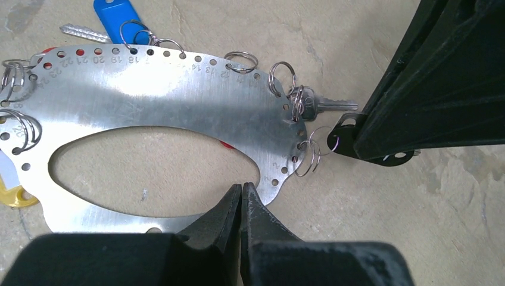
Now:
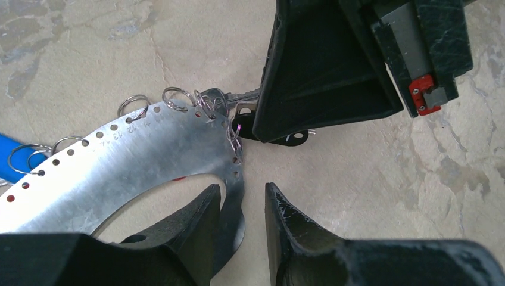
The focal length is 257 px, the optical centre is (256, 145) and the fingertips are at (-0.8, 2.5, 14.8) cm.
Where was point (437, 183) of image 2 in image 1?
[460, 169]
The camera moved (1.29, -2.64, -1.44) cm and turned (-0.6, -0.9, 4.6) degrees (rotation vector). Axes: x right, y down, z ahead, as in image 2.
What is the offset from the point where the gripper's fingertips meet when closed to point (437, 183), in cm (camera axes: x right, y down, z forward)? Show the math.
In image 1: (460, 169)
Lens distortion: small
Corrected for the turn = (460, 169) rotated by (0.6, 0.9, -4.6) degrees = (468, 150)
Disparity in y = 150 - 183 = -33 px
Pixels from centre = 150 - 145 = 5 px
Depth = (focal length · move down - pixels from centre · move ahead) / disparity = (257 · (-2.64) - 5 · (-1.44)) / (-33) = (-678.48 - (-7.2)) / (-33) = -671.28 / (-33) = 20.3 cm
Right of the camera ≈ 14.5 cm
Down from the camera ≈ 3.0 cm
Offset = (right, down, depth) - fingertips = (14.5, 3.0, 20.3) - (-0.8, 2.5, 14.8) = (15.3, 0.5, 5.5) cm
Would closing now pinch that exact spot? no
